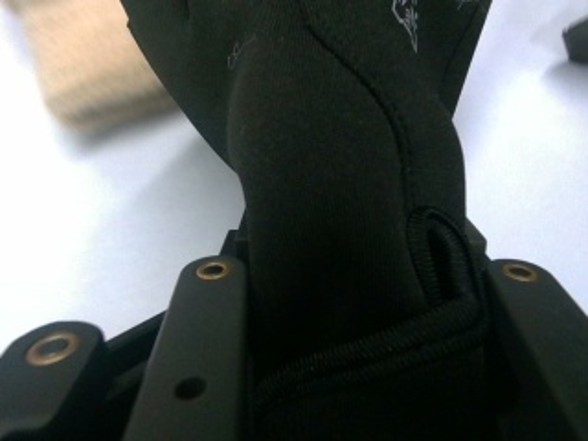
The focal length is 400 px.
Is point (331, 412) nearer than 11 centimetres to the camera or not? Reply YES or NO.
YES.
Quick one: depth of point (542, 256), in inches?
6 inches.
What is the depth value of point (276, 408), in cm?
7 centimetres.
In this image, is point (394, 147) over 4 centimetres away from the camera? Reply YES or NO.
YES.
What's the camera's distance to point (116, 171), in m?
0.16 metres.
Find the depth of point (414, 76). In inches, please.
3 inches.
